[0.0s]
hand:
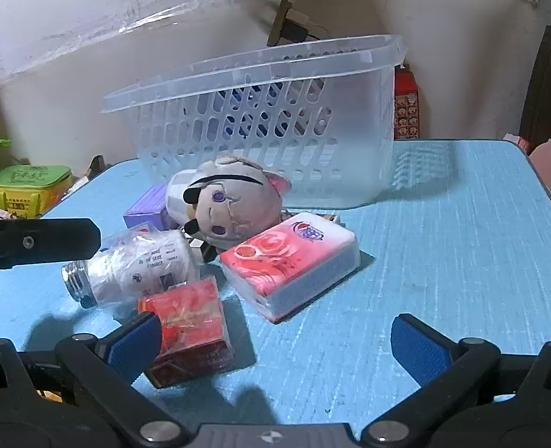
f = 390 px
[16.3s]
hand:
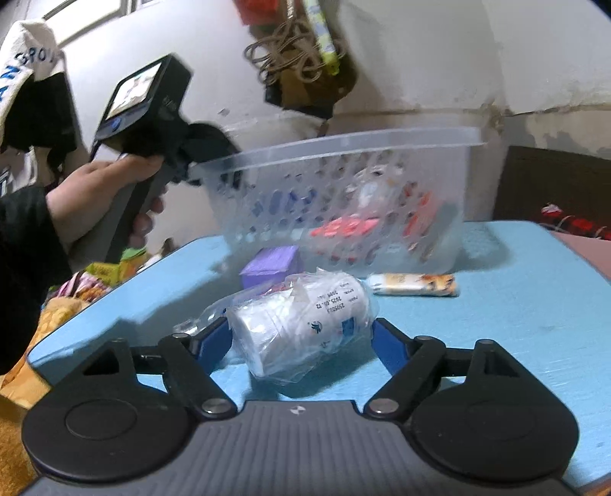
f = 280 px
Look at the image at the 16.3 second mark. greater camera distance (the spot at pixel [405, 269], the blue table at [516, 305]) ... The spot at pixel [405, 269].
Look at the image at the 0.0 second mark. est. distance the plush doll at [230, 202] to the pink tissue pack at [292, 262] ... 62 mm.
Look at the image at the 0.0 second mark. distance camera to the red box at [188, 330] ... 194 mm.
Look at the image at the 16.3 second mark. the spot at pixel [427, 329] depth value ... 176 mm.
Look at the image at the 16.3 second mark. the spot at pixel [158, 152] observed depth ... 208 mm.
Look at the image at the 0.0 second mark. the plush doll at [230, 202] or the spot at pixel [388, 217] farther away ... The spot at pixel [388, 217].
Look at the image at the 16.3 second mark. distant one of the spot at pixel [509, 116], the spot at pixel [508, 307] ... The spot at pixel [509, 116].
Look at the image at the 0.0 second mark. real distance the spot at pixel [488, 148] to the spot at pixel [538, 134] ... 849 mm.
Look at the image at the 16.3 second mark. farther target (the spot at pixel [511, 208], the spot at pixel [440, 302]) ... The spot at pixel [511, 208].
